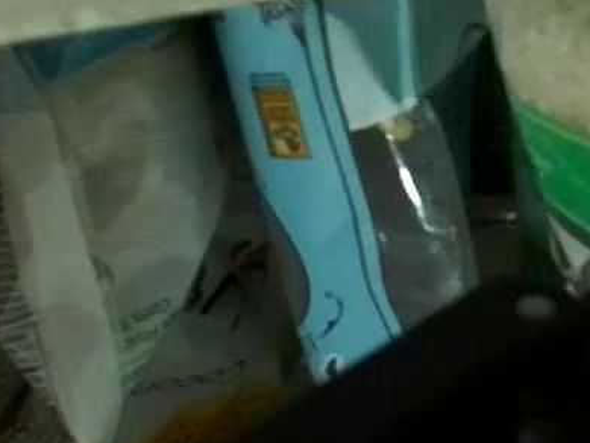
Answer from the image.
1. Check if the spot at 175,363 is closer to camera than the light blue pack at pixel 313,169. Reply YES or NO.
NO
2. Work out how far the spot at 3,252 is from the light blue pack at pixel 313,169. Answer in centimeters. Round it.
Roughly 7 centimeters
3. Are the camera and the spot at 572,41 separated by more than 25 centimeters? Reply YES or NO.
NO
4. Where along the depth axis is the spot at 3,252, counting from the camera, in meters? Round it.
Roughly 0.25 meters
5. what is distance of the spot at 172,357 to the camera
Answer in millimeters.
Roughly 336 millimeters
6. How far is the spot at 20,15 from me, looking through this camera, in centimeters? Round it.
Roughly 12 centimeters
